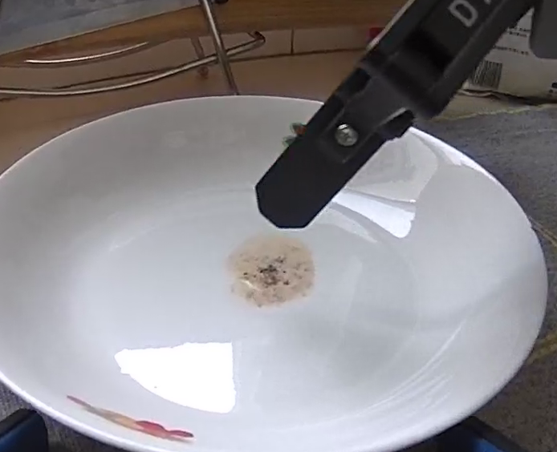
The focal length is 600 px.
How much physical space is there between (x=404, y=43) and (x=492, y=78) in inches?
10.84

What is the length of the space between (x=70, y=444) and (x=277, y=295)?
0.264 feet

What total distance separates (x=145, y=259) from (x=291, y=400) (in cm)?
7.7

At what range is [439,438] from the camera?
13.3 cm

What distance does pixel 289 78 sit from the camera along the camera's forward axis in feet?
1.242

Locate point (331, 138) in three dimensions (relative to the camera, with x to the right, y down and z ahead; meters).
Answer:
(0.013, -0.022, 0.145)

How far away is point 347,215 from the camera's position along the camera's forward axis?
22.8 centimetres

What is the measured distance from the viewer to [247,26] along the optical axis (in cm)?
29.0

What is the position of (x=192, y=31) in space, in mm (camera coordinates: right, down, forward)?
(-41, -95, 278)

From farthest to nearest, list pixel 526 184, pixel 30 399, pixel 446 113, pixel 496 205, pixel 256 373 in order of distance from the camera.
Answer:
pixel 446 113
pixel 526 184
pixel 496 205
pixel 256 373
pixel 30 399

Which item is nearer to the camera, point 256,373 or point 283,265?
point 256,373

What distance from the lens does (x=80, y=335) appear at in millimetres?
170

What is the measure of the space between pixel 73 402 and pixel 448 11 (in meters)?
0.120

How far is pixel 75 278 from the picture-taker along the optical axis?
7.50 inches

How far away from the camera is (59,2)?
24.4cm

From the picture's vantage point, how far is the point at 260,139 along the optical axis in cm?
25.2

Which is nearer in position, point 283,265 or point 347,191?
point 283,265
